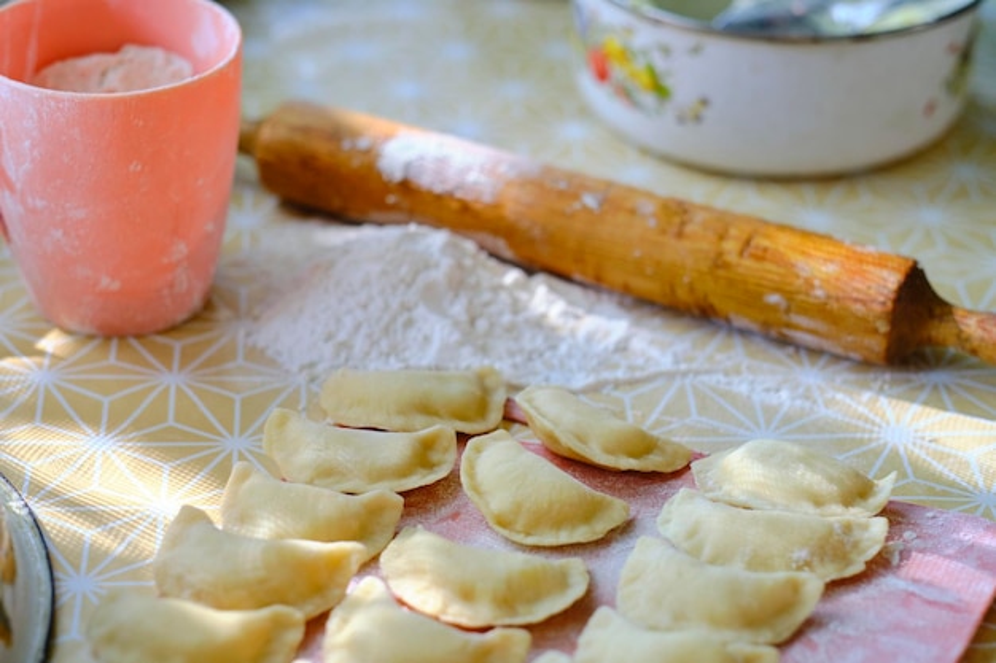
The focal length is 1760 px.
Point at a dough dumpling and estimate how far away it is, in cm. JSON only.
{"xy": [770, 536], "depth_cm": 54.2}
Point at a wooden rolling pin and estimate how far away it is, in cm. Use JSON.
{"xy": [616, 236], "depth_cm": 66.9}
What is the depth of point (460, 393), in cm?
60.6
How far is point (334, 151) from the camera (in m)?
0.718
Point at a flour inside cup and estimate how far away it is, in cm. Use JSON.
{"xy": [115, 70], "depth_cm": 64.7}
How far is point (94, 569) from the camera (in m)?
0.544
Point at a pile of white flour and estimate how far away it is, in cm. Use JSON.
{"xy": [441, 312], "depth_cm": 65.1}
